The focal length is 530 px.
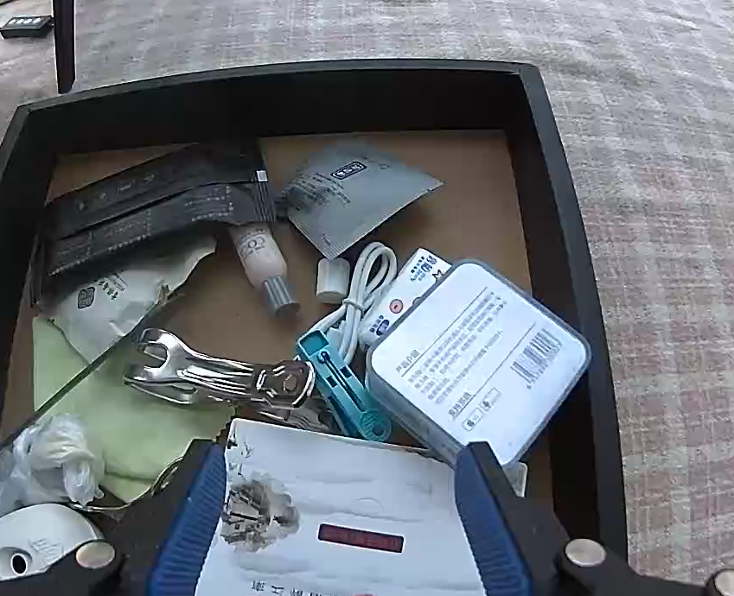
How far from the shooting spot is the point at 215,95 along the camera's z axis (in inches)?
10.55

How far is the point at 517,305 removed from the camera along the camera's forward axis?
0.201m

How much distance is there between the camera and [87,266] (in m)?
0.240

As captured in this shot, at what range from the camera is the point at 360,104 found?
280 mm

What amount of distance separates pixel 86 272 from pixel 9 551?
14.1cm

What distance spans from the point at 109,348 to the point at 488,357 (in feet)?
0.554

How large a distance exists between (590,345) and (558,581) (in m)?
0.146

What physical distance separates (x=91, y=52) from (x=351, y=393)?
0.334 meters

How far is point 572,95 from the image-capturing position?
0.316 m

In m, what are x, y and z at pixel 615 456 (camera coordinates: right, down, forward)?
(0.096, 0.060, 0.184)

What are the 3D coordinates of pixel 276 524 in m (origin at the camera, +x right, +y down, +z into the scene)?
(-0.033, 0.083, 0.182)

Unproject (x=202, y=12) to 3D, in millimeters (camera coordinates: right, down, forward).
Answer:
(-123, -220, 354)

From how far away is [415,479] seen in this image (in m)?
0.189

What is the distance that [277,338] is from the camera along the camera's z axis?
242mm

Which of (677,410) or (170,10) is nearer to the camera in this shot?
(677,410)

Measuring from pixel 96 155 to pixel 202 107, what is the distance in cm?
7.9

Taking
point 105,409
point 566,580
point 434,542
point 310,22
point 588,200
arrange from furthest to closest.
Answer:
point 310,22
point 588,200
point 105,409
point 434,542
point 566,580

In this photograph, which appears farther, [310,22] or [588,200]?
[310,22]

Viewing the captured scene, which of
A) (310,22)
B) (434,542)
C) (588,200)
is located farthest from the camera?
(310,22)

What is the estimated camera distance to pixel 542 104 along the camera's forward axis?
254 mm

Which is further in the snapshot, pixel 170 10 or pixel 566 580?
pixel 170 10

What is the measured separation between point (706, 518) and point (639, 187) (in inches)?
7.56

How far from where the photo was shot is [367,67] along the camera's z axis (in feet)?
0.858
